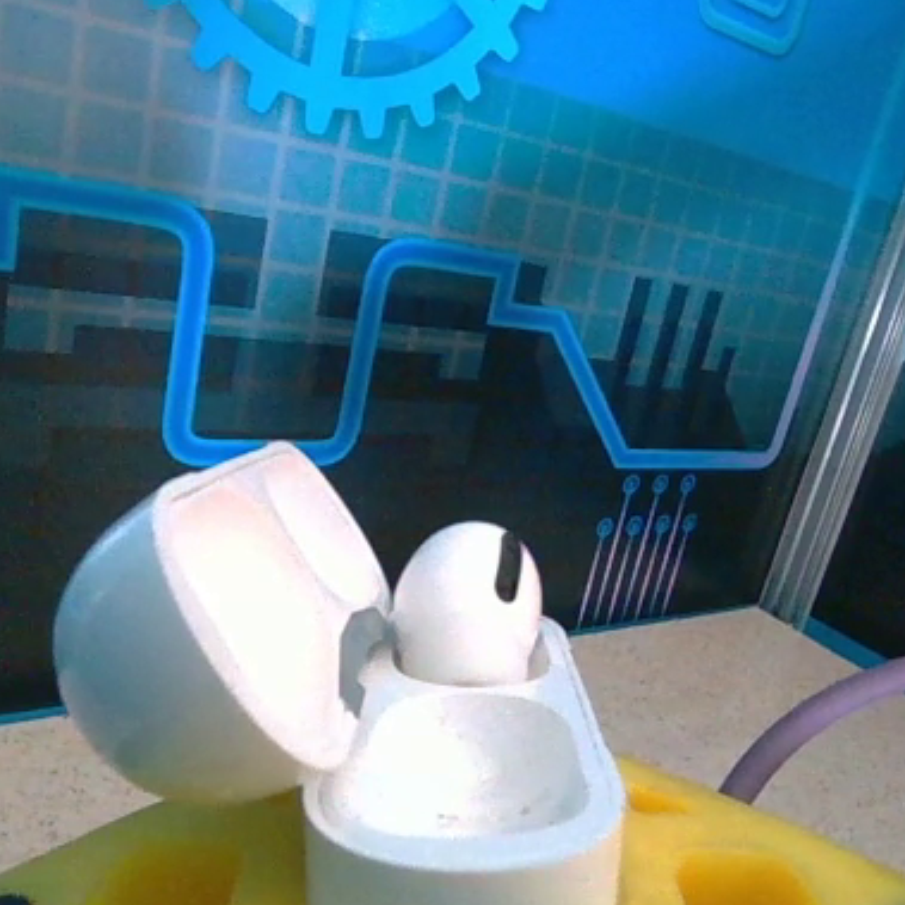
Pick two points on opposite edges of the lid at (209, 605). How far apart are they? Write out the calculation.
True size: about 2.0 cm
Edges: (160, 490), (287, 786)
Apparent size = sqrt((287 - 160)^2 + (786 - 490)^2) = 322 px
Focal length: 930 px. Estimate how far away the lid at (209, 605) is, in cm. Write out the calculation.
Distance from the camera = focal length * true size / apparent size = 930 * 2.0 / 322 = 5.8 cm
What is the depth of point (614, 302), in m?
0.704
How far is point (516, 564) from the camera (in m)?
0.088
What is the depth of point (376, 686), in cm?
7.4
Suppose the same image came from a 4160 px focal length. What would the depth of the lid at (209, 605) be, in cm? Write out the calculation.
Distance from the camera = focal length * true size / apparent size = 4160 * 2.0 / 322 = 25.8 cm
